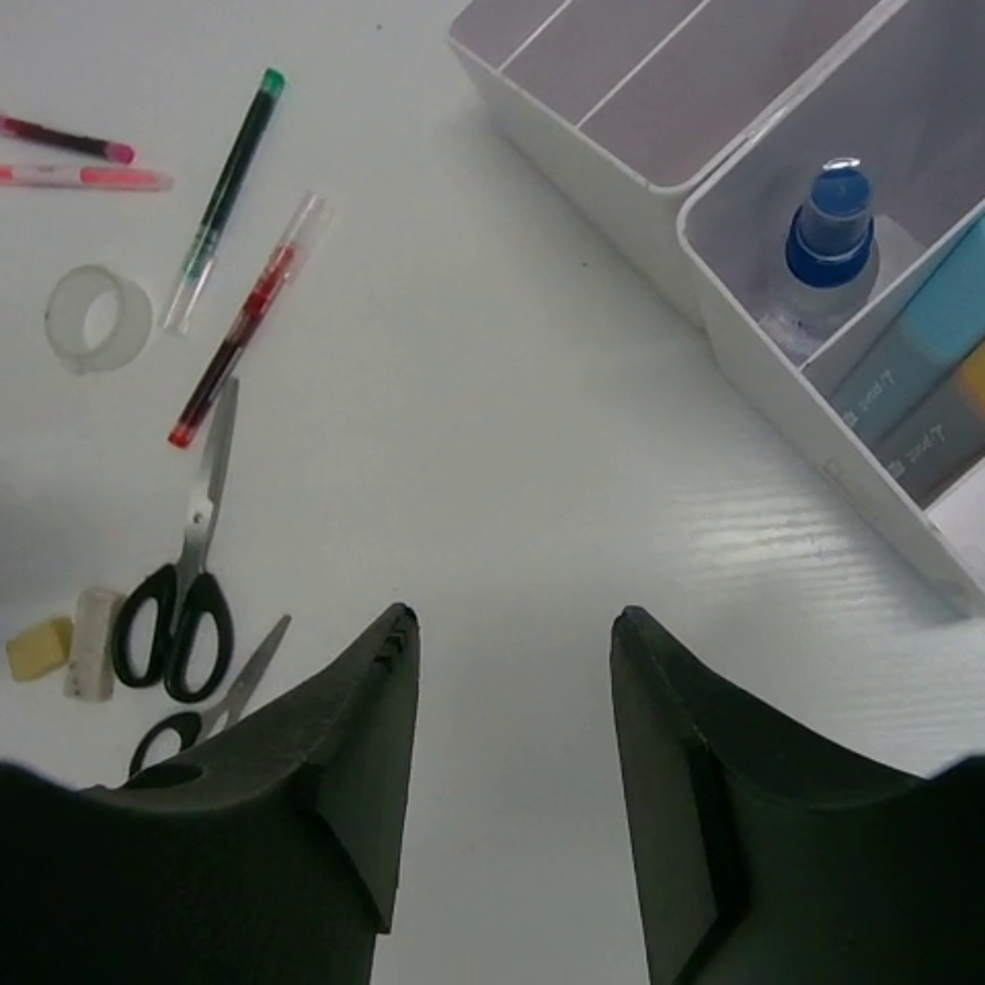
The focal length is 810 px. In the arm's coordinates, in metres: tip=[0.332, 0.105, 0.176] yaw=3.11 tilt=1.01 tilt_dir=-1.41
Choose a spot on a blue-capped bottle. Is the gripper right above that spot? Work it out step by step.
Blue-capped bottle: at (823, 247)
Where the gripper would land: (656, 616)
Gap right in the picture ≈ 0.065 m
Gap up in the picture ≈ 0.098 m
Picture right, in the arm's axes = (cos(yaw), sin(yaw)) = (cos(3.11), sin(3.11)) = (-1.000, 0.032)
Picture up, in the arm's axes = (-sin(yaw), cos(yaw)) = (-0.032, -1.000)
Move = gap right × picture right + gap up × picture up = 0.065 × (-1.000, 0.032) + 0.098 × (-0.032, -1.000) = (-0.068, -0.096) m
Goal = tip + move = (0.332, 0.105) + (-0.068, -0.096) = (0.264, 0.009) m
Distance to move = √((-0.068)² + (-0.096)²) = 0.118 m
Lined up (within 0.02 m)? 0.118 ≥ 0.02, so no
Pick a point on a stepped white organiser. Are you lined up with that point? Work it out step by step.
Stepped white organiser: at (762, 349)
Where the gripper would land: (656, 616)
Gap right in the picture ≈ 0.047 m
Gap up in the picture ≈ 0.074 m
Picture right, in the arm's axes = (cos(yaw), sin(yaw)) = (cos(3.11), sin(3.11)) = (-1.000, 0.032)
Picture up, in the arm's axes = (-sin(yaw), cos(yaw)) = (-0.032, -1.000)
Move = gap right × picture right + gap up × picture up = 0.047 × (-1.000, 0.032) + 0.074 × (-0.032, -1.000) = (-0.049, -0.072) m
Goal = tip + move = (0.332, 0.105) + (-0.049, -0.072) = (0.283, 0.033) m
Distance to move = √((-0.049)² + (-0.072)²) = 0.087 m
Lined up (within 0.02 m)? 0.087 ≥ 0.02, so no
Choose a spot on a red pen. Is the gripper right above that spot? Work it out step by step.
Red pen: at (243, 319)
Where the gripper would land: (656, 616)
Gap right in the picture ≈ -0.193 m
Gap up in the picture ≈ 0.146 m
Picture right, in the arm's axes = (cos(yaw), sin(yaw)) = (cos(3.11), sin(3.11)) = (-1.000, 0.032)
Picture up, in the arm's axes = (-sin(yaw), cos(yaw)) = (-0.032, -1.000)
Move = gap right × picture right + gap up × picture up = -0.193 × (-1.000, 0.032) + 0.146 × (-0.032, -1.000) = (0.188, -0.152) m
Goal = tip + move = (0.332, 0.105) + (0.188, -0.152) = (0.520, -0.047) m
Distance to move = √(0.188² + (-0.152)²) = 0.242 m
Lined up (within 0.02 m)? 0.242 ≥ 0.02, so no
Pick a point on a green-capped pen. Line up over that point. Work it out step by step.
Green-capped pen: at (230, 195)
Where the gripper would land: (656, 616)
Gap right in the picture ≈ -0.203 m
Gap up in the picture ≈ 0.212 m
Picture right, in the arm's axes = (cos(yaw), sin(yaw)) = (cos(3.11), sin(3.11)) = (-1.000, 0.032)
Picture up, in the arm's axes = (-sin(yaw), cos(yaw)) = (-0.032, -1.000)
Move = gap right × picture right + gap up × picture up = -0.203 × (-1.000, 0.032) + 0.212 × (-0.032, -1.000) = (0.196, -0.218) m
Goal = tip + move = (0.332, 0.105) + (0.196, -0.218) = (0.528, -0.113) m
Distance to move = √(0.196² + (-0.218)²) = 0.293 m
Already lined up (within 0.02 m)? 0.293 ≥ 0.02, so no
